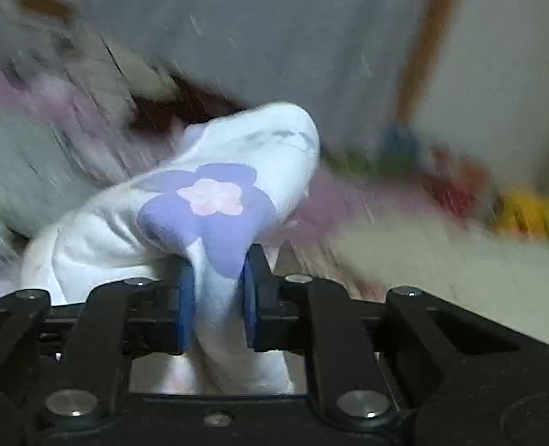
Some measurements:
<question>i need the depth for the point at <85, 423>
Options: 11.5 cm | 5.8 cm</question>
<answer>5.8 cm</answer>
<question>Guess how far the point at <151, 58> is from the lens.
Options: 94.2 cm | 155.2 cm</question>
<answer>155.2 cm</answer>
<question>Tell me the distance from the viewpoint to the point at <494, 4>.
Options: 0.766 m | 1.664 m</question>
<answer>1.664 m</answer>
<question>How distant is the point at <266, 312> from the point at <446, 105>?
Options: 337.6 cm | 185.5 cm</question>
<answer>185.5 cm</answer>
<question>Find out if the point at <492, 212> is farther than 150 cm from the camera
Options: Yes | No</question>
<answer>Yes</answer>
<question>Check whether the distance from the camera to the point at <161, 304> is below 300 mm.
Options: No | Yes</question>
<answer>Yes</answer>
